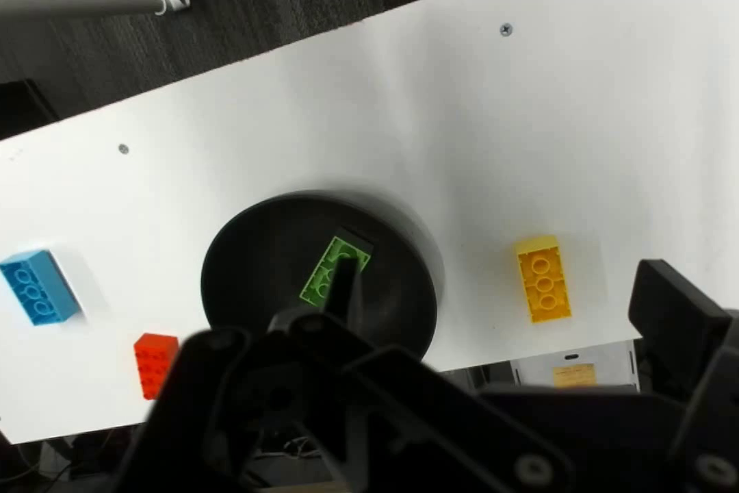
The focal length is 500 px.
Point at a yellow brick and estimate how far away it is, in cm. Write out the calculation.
Pixel: (543, 283)
Opposite edges: (521, 283), (564, 274)
Size in pixels = √((564 - 521)² + (283 - 274)²) = 44 px
Real size ≈ 3.3 cm
Depth = focal length · real size / size in pixels = 500 · 3.3 / 44 = 37.5 cm
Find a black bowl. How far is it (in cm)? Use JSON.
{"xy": [256, 253], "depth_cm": 39.5}
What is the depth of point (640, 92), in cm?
33.6
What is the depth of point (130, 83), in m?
1.305
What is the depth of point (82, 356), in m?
0.487
